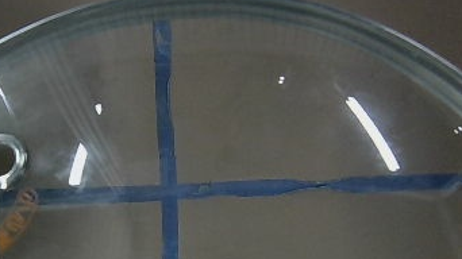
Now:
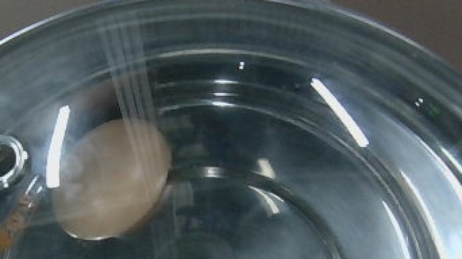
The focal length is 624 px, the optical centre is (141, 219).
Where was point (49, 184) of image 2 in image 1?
out of view
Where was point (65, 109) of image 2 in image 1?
out of view
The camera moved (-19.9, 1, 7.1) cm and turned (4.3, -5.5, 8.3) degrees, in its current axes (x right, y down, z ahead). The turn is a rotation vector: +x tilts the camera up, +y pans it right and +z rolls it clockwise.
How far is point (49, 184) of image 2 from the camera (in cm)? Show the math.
In image 1: out of view, so can't triangulate
Depth ≈ 22.4 cm
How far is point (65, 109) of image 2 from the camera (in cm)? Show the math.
In image 1: out of view, so can't triangulate
Depth ≈ 21.2 cm
